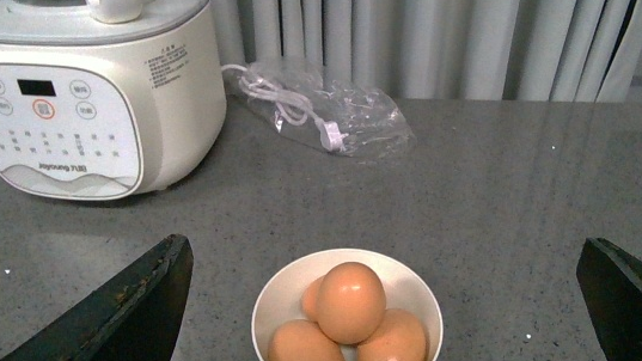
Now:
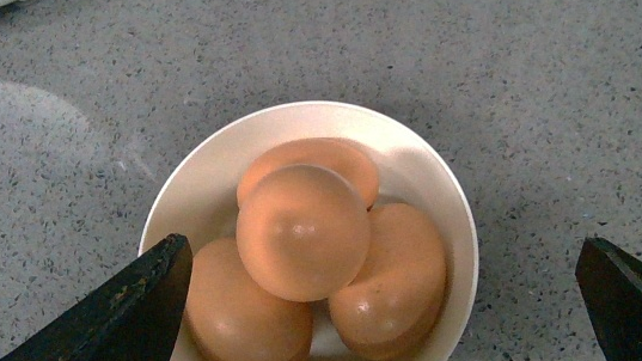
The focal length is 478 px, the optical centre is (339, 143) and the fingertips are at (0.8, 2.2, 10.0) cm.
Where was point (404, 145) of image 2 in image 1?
[402, 276]
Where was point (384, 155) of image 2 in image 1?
[389, 285]
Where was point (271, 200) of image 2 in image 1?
[336, 279]
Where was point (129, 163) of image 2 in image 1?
[225, 288]
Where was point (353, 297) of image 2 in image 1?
[372, 347]
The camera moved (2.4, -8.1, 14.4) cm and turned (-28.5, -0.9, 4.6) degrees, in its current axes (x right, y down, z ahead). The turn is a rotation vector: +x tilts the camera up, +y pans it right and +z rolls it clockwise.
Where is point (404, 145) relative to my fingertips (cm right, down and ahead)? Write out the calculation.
Match in image 1: (402, 276)
Lens distortion: small
Corrected for the turn = (402, 276) rotated by (28.5, 0.9, -4.6) degrees = (410, 28)
Disparity in y = 28 - 145 = -117 px
Pixels from centre = 28 - 143 = -115 px
Depth = (focal length · move down - pixels from centre · move ahead) / disparity = (478 · (-8.1) - (-115) · 14.4) / (-117) = (-3871.8 - (-1656)) / (-117) = -2215.8 / (-117) = 18.9 cm
Right of the camera = (x - centre x) · depth / focal length = (404 - 339) · 18.9 / 478 = 2.6 cm
Down from the camera = (y - centre y) · depth / focal length = (145 - 143) · 18.9 / 478 = 0.1 cm
From the fingertips = (right, down, depth) - fingertips = (2.6, 0.1, 18.9) - (0.8, 2.2, 10.0) = (1.8, -2.1, 8.9) cm
Between the fingers? no
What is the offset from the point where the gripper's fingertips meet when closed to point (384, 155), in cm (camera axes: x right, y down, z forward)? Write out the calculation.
Match in image 1: (389, 285)
Lens distortion: small
Corrected for the turn = (389, 285) rotated by (28.5, 0.9, -4.6) degrees = (397, 37)
Disparity in y = 37 - 155 = -118 px
Pixels from centre = 37 - 143 = -106 px
Depth = (focal length · move down - pixels from centre · move ahead) / disparity = (478 · (-8.1) - (-106) · 14.4) / (-118) = (-3871.8 - (-1526.4)) / (-118) = -2345.4 / (-118) = 19.9 cm
Right of the camera = (x - centre x) · depth / focal length = (384 - 339) · 19.9 / 478 = 1.9 cm
Down from the camera = (y - centre y) · depth / focal length = (155 - 143) · 19.9 / 478 = 0.5 cm
From the fingertips = (right, down, depth) - fingertips = (1.9, 0.5, 19.9) - (0.8, 2.2, 10.0) = (1.1, -1.7, 9.9) cm
Between the fingers? no
